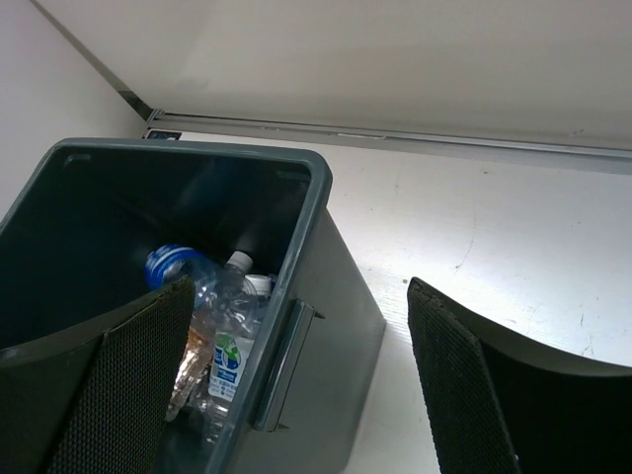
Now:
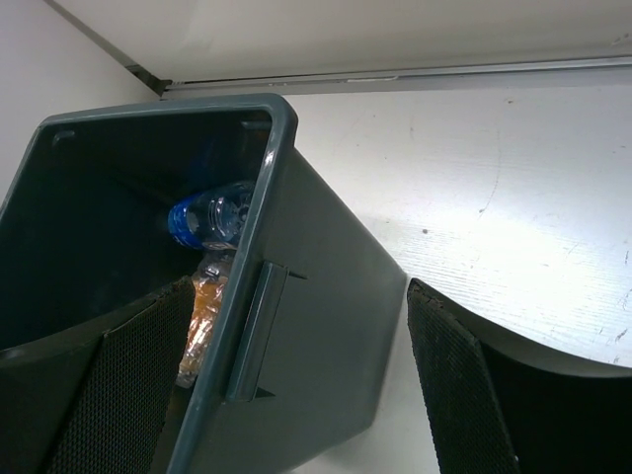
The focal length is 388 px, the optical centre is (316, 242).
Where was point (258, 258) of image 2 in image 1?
[292, 296]
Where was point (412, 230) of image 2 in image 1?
[392, 279]
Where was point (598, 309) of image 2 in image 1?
hidden
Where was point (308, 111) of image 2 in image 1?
hidden
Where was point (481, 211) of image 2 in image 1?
[457, 267]
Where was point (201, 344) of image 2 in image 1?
[186, 376]
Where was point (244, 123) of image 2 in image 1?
[278, 172]
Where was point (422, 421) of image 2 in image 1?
[394, 465]
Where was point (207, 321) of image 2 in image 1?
[193, 353]
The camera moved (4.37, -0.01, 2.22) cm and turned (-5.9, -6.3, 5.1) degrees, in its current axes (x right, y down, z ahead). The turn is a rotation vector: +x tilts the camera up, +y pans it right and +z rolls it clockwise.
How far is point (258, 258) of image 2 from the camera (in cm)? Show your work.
Match in image 1: (292, 296)
Lens distortion: small
Without the rotation = (292, 296) rotated by (5.9, 6.3, -5.1) degrees = (338, 256)
Disparity in x = 338 - 258 = 80 px
Pixels from centre = 338 - 316 = 22 px
Depth = (focal length · move right - pixels from centre · move ahead) / disparity = (388 · 4.37 - 22 · 2.22) / 80 = (1695.56 - 48.84) / 80 = 1646.72 / 80 = 20.6 cm
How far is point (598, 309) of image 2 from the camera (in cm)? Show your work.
Match in image 1: hidden, so can't triangulate
Depth ≈ 39.9 cm
